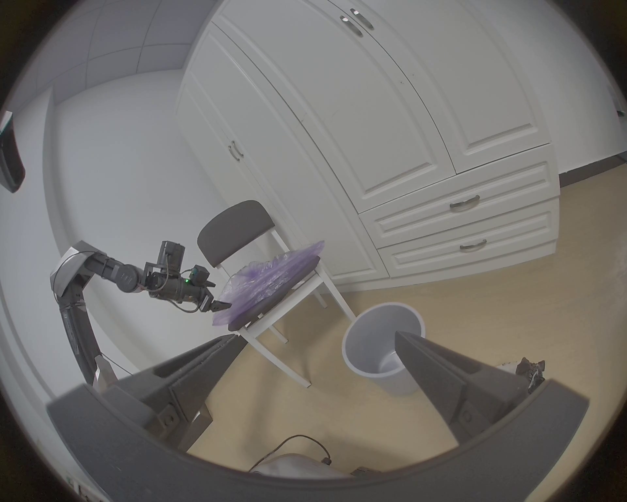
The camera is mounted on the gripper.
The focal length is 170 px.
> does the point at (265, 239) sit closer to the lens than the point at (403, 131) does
No
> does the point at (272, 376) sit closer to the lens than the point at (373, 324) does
No
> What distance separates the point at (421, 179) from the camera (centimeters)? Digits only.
48.9
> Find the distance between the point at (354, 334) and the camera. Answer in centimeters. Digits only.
48.1
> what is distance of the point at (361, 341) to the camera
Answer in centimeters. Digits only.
49.1
